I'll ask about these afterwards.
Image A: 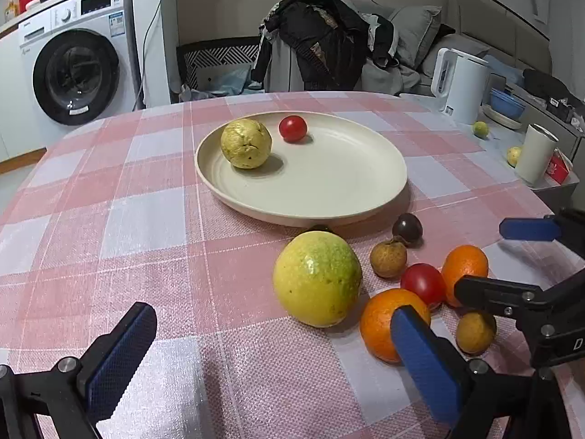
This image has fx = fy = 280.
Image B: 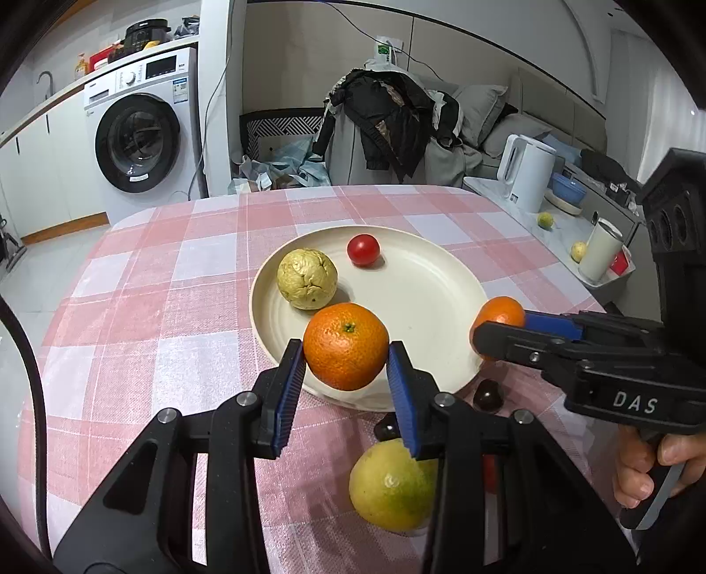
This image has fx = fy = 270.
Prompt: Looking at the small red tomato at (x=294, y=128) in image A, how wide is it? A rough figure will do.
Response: I'd say 3 centimeters.

